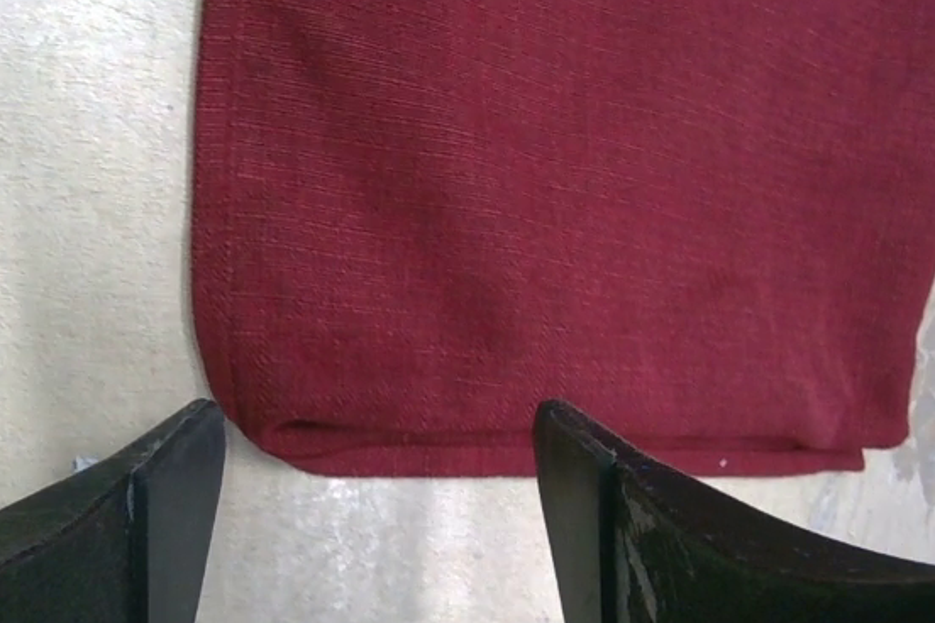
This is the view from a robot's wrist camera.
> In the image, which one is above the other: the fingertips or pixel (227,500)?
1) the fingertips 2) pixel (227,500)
1
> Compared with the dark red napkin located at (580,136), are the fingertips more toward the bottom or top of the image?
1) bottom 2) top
1
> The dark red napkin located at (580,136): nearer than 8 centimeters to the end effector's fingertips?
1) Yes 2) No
2
